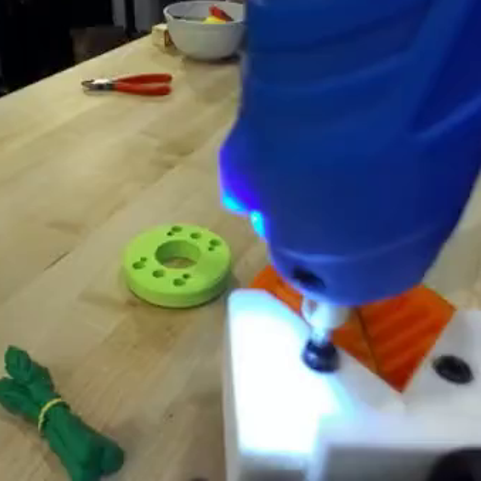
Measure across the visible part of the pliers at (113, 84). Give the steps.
Actual size: about 13.1 cm
Edges: (81, 84), (169, 84)
Size in the image = 169 - 81 = 88 px
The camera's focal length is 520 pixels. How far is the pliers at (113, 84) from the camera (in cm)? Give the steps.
Distance from the camera = focal length * actual size / size in the image = 520 * 13.1 / 88 = 77.4 cm
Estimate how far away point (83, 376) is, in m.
0.35
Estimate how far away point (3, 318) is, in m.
0.39
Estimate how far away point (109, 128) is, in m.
0.66
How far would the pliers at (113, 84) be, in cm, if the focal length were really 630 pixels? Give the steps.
Distance from the camera = focal length * actual size / size in the image = 630 * 13.1 / 88 = 93.8 cm
